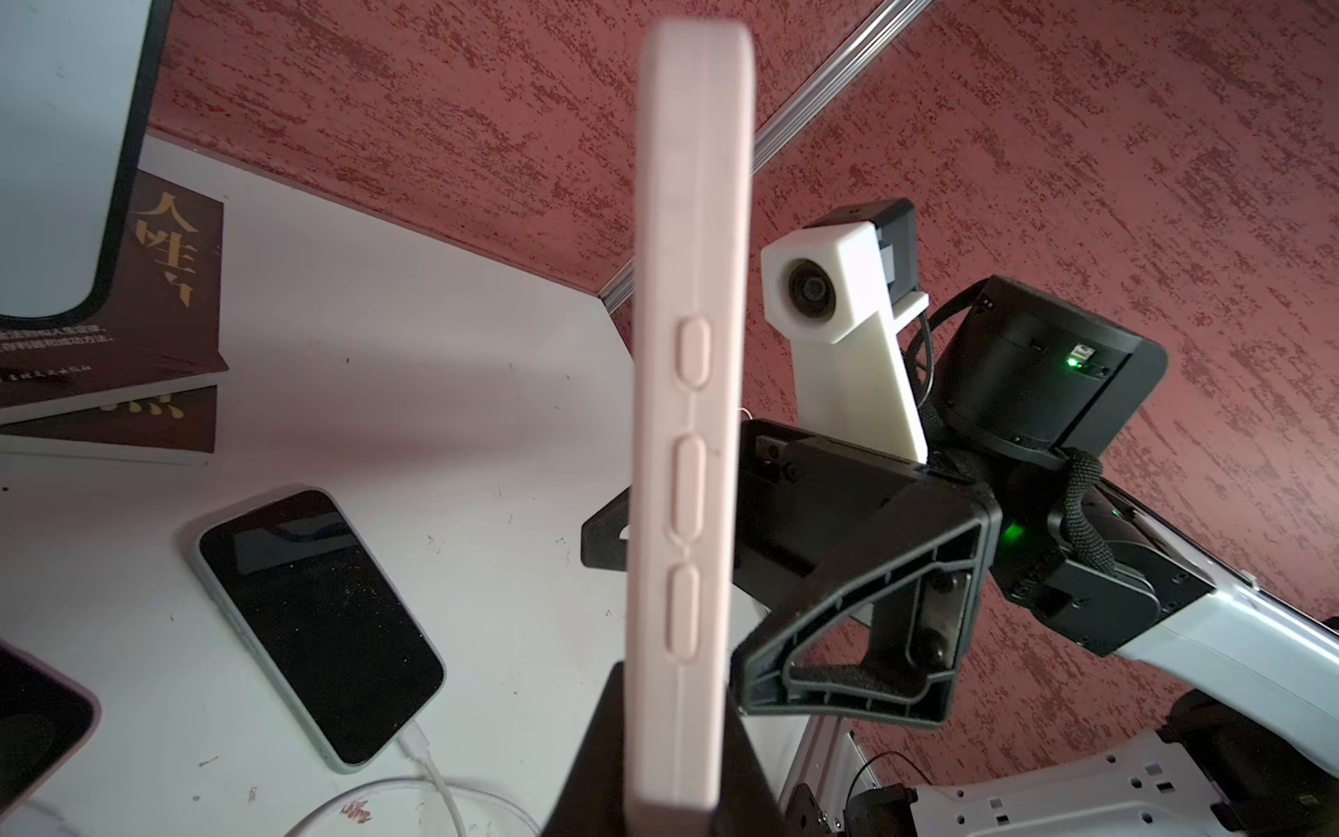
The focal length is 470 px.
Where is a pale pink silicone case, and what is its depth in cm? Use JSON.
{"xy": [694, 102], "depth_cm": 4.6}
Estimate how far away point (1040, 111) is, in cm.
61.5
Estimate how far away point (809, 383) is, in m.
0.182
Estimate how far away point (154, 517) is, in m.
0.246
